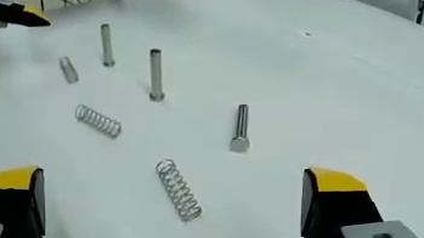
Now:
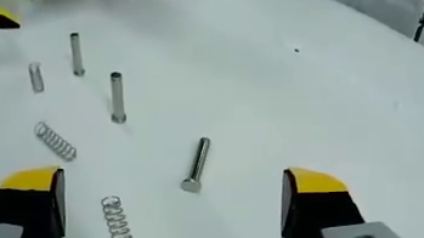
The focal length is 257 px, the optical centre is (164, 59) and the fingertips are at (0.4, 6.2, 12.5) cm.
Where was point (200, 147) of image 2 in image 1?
[240, 112]
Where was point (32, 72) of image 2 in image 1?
[63, 65]
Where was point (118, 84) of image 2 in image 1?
[157, 61]
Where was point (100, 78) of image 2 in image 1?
[131, 66]
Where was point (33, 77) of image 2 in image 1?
[65, 69]
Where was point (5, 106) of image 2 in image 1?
[39, 97]
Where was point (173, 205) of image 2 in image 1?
[225, 164]
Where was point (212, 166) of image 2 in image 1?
[252, 131]
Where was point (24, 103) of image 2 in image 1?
[59, 93]
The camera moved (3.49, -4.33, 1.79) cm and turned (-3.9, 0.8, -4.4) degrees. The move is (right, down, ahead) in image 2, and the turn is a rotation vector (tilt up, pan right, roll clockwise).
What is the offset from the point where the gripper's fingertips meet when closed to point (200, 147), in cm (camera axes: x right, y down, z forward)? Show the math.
Match in image 1: (240, 112)
Lens distortion: small
With the camera's turn undone = (240, 112) rotated by (3.9, -0.8, 4.4) degrees = (232, 99)
Shift in y = 99 - 147 = -48 px
Pixels from centre = 99 - 59 = 40 px
Depth = (focal length * move down - pixels from centre * move ahead) / shift = (257 * (-4.33) - 40 * 1.79) / (-48) = (-1112.81 - 71.6) / (-48) = -1184.41 / (-48) = 24.7 cm
Right of the camera: about 3.6 cm
Down from the camera: about 8.9 cm
From the fingertips = (right, down, depth) - fingertips = (3.6, 8.9, 24.7) - (0.4, 6.2, 12.5) = (3.2, 2.7, 12.2) cm
Would closing now pinch that exact spot? no
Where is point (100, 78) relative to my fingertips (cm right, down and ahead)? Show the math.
Match in image 1: (131, 66)
Lens distortion: small
With the camera's turn undone = (131, 66) rotated by (3.9, -0.8, 4.4) degrees = (128, 46)
Shift in y = 46 - 78 = -32 px
Pixels from centre = 46 - 59 = -13 px
Depth = (focal length * move down - pixels from centre * move ahead) / shift = (257 * (-4.33) - (-13) * 1.79) / (-32) = (-1112.81 - (-23.27)) / (-32) = -1089.54 / (-32) = 34.0 cm
Right of the camera: about -8.7 cm
Down from the camera: about 2.6 cm
From the fingertips = (right, down, depth) - fingertips = (-8.7, 2.6, 34.0) - (0.4, 6.2, 12.5) = (-9.1, -3.6, 21.5) cm
Would closing now pinch that exact spot? no
